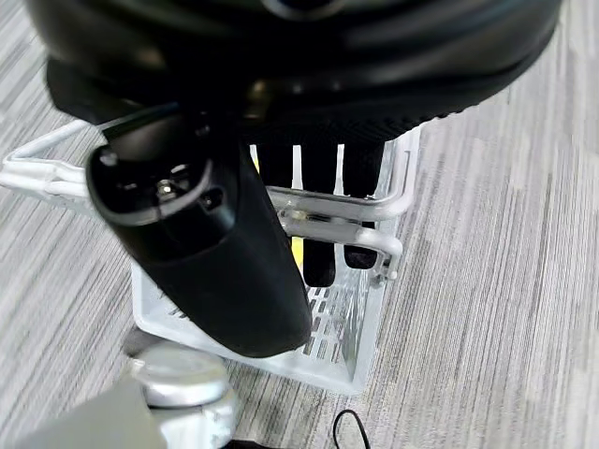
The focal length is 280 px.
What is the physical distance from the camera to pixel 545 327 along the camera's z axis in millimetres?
629

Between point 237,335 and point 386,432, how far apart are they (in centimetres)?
63.4

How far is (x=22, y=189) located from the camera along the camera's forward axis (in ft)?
0.573

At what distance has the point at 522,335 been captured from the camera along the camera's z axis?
2.039 ft

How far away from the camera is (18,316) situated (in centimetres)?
56.5

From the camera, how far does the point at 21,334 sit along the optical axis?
55.6cm

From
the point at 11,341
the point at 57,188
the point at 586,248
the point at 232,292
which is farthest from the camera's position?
the point at 586,248

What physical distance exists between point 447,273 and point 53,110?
1.030 metres

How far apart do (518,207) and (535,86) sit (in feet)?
1.310

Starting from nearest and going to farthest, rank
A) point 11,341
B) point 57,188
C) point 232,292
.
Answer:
point 232,292 → point 57,188 → point 11,341

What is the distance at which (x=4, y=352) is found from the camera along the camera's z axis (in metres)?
0.544

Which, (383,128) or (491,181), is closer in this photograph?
(383,128)

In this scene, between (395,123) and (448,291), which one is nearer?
(395,123)

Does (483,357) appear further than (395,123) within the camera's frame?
Yes

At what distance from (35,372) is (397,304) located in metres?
0.744

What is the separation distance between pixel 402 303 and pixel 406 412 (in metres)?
0.213

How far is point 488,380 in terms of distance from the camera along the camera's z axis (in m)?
0.593

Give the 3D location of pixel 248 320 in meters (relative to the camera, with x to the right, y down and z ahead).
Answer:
(-0.013, 0.023, 0.072)

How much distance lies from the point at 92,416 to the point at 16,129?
2.683 ft

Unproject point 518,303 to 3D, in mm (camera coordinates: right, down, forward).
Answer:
(499, 163, 640)

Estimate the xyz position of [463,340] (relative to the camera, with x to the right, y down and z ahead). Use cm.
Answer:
(35.8, 23.7, 61.1)

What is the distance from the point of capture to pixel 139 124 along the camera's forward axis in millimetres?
51

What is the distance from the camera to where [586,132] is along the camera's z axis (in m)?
0.779
